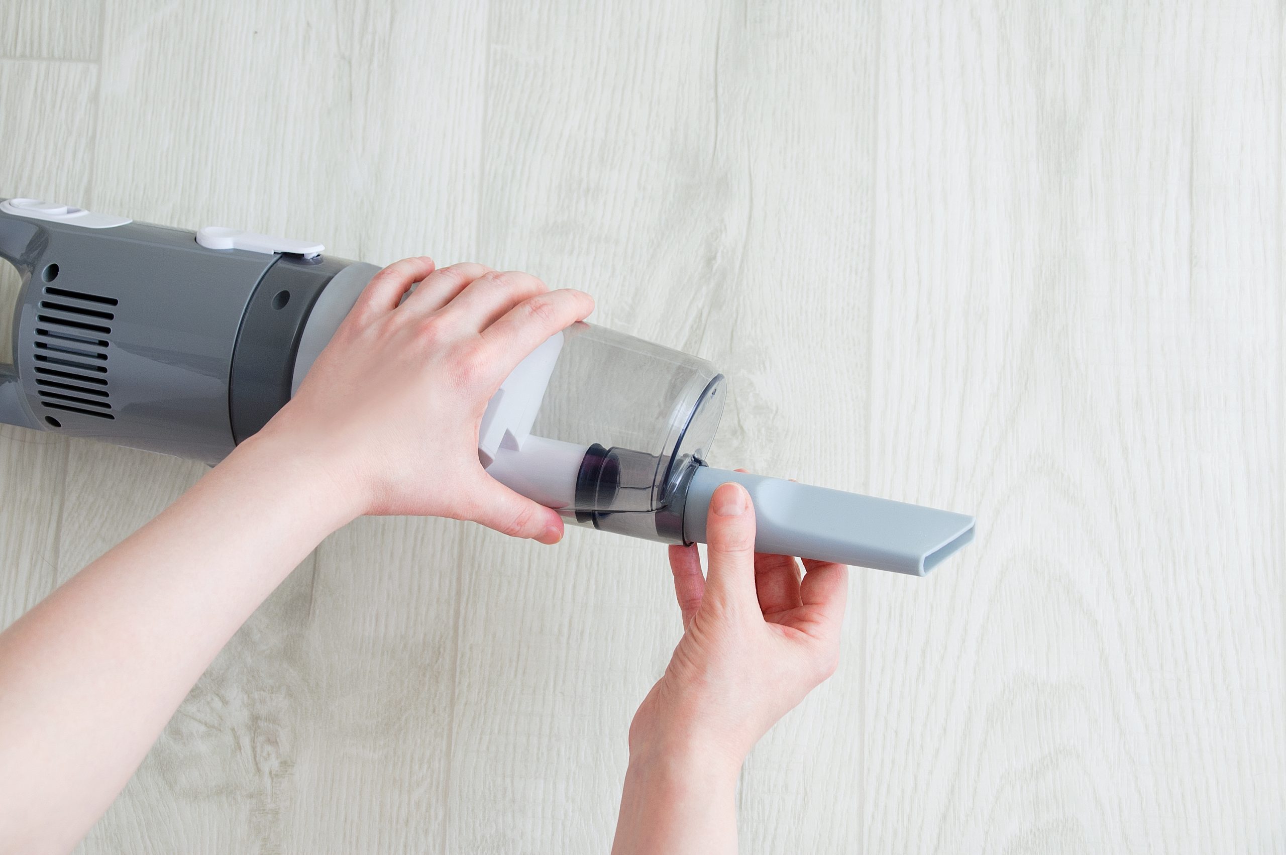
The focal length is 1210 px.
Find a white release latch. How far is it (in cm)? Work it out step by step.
Pixel: (253, 242)
Edge pixels: (197, 234), (324, 248)
Span in pixels = √((324 - 197)² + (248 - 234)²) = 128 px
Actual span ≈ 5.3 cm
Distance from the camera = focal length × actual span / span in pixels = 1210 × 5.3 / 128 = 50.1 cm
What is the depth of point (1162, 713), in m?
0.557
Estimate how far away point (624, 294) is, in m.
0.585
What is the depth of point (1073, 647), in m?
0.560
